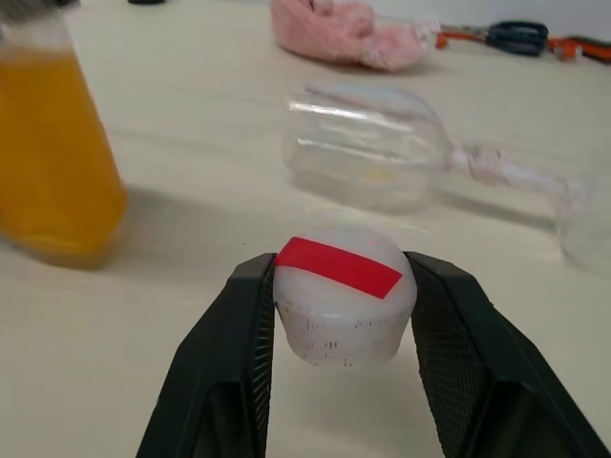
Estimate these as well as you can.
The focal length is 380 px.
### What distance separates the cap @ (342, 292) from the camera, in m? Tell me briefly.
Seen from the camera, the cap @ (342, 292) lies at a depth of 0.081 meters.

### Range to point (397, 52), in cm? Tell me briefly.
From the lens, point (397, 52) is about 41.0 centimeters away.

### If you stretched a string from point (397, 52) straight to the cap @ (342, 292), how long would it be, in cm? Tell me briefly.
The vector from point (397, 52) to the cap @ (342, 292) has a length of 40.1 centimeters.

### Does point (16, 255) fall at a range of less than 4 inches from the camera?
No.

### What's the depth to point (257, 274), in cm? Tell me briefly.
The distance between the lens and point (257, 274) is 8.0 centimeters.

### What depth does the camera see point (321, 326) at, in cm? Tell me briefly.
From the lens, point (321, 326) is about 7.8 centimeters away.

